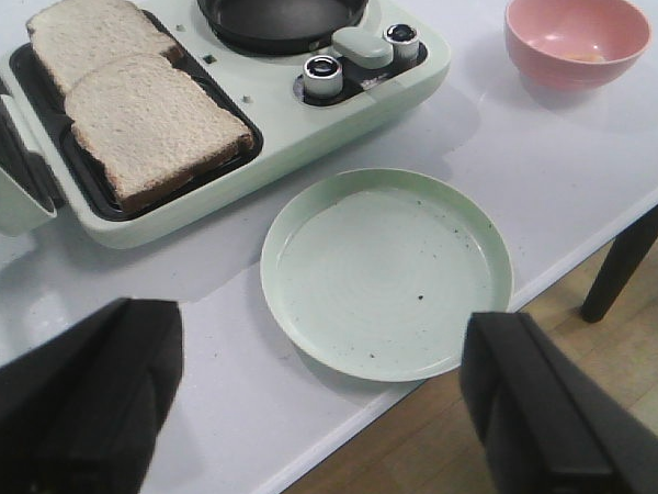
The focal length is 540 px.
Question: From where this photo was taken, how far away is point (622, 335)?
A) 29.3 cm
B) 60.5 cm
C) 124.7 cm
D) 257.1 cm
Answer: C

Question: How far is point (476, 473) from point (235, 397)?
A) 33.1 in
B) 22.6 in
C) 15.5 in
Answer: A

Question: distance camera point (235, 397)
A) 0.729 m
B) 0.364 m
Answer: B

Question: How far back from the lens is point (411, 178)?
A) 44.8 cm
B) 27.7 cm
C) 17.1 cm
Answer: A

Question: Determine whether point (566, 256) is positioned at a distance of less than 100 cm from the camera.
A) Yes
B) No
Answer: A

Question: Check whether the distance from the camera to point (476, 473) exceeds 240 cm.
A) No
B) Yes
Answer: A

